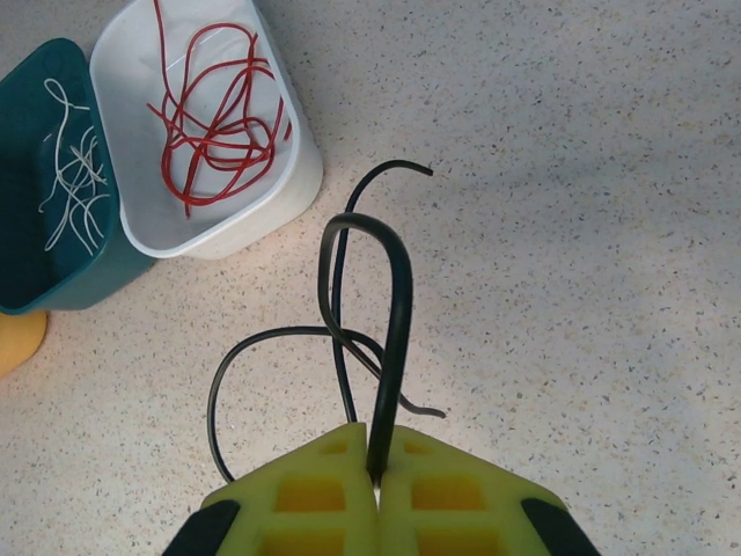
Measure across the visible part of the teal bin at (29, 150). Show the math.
Physical size: about 24.1 cm
Opposite edges: (76, 45), (76, 308)
Size in the image = 308 - 45 = 263 px
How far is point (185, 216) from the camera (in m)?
0.41
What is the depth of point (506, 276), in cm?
30.5
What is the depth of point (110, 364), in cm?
41.3
